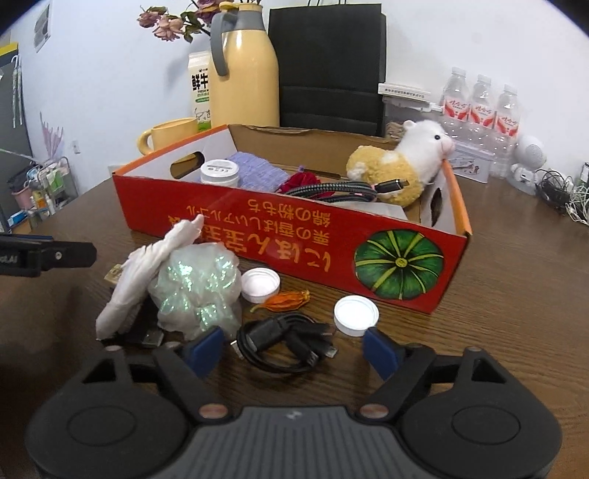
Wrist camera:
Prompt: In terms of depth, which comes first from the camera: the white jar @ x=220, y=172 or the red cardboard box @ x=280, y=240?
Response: The red cardboard box

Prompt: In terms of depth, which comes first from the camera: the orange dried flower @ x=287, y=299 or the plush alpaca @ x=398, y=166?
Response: The orange dried flower

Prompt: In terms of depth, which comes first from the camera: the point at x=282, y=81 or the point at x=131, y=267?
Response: The point at x=131, y=267

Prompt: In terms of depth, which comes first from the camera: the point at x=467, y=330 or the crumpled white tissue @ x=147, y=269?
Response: The crumpled white tissue @ x=147, y=269

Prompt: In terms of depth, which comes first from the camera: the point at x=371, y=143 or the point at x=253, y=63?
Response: The point at x=371, y=143

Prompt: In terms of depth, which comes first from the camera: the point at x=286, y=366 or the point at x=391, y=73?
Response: The point at x=286, y=366

